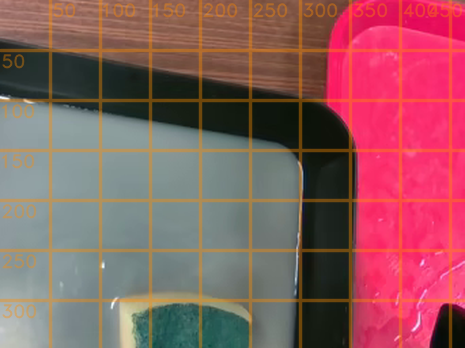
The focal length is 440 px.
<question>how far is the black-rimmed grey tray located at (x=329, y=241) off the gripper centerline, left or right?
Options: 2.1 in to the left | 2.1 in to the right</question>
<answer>2.1 in to the right</answer>
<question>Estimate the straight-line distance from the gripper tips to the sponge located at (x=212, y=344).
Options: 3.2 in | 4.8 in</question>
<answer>3.2 in</answer>
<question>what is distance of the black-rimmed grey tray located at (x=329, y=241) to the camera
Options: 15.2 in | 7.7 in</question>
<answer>7.7 in</answer>
